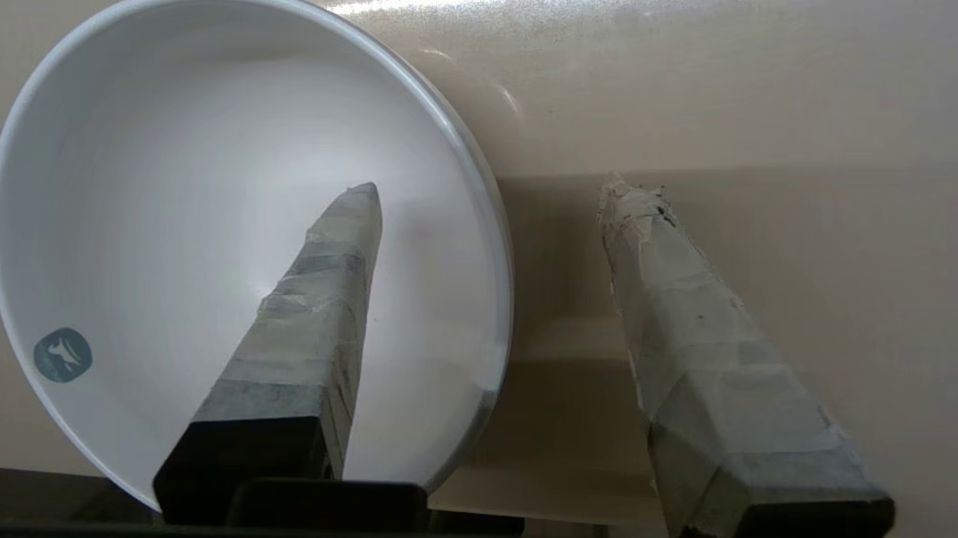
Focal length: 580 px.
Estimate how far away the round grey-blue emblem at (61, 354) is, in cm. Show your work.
Real size ≈ 1.2 cm
Edge pixels: (48, 334), (77, 377)
Size in the image = √((77 - 48)² + (377 - 334)²) = 52 px
Depth = focal length · real size / size in the image = 580 · 1.2 / 52 = 13.4 cm
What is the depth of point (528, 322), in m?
0.17
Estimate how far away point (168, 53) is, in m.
0.12
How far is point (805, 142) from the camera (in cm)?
14.3
